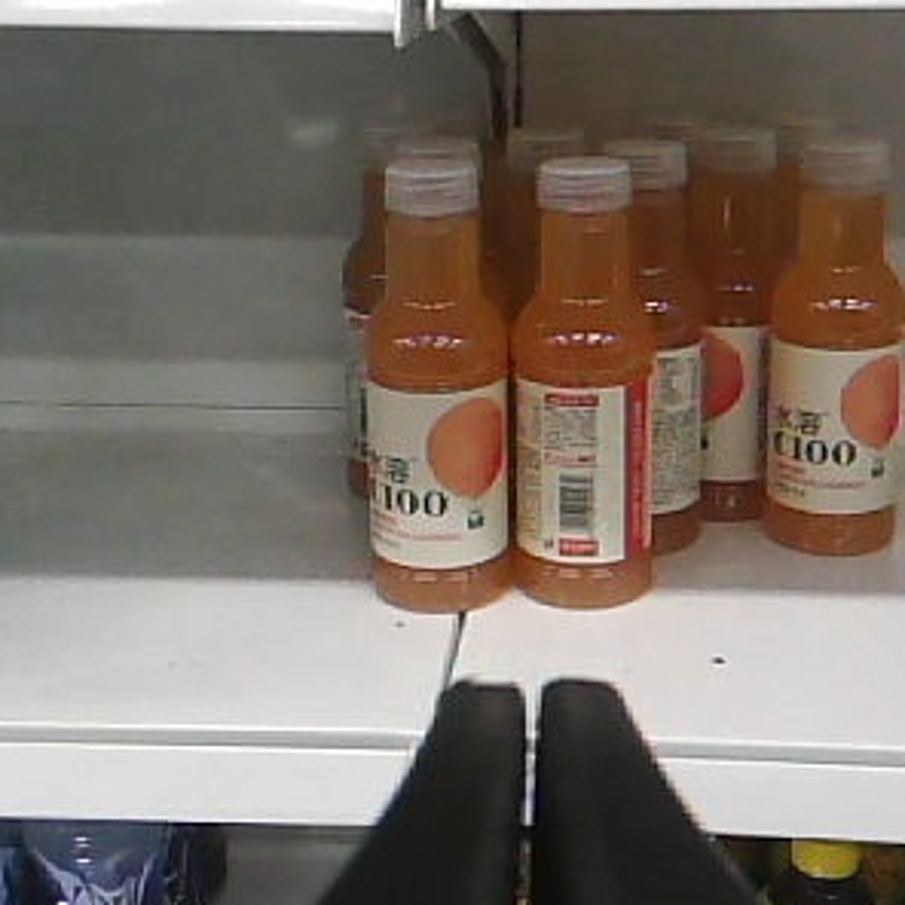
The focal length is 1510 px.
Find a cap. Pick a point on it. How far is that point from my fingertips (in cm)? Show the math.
Where the fingertips would meet: pixel (529, 794), depth ≈ 12.0 cm
Cap: pixel (579, 184), depth ≈ 63.2 cm
Ahead = object depth - fingertip depth = 63.2 - 12.0 = 51.2 cm
Right of the fingertips ≈ 2.1 cm
Down from the fingertips ≈ -12.7 cm
Total distance = √(ahead² + right² + down²) = √(51.2² + 2.1² + (-12.7)²) = 52.8 cm
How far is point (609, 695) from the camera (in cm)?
11.2
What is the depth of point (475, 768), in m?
0.099
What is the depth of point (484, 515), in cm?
66.8
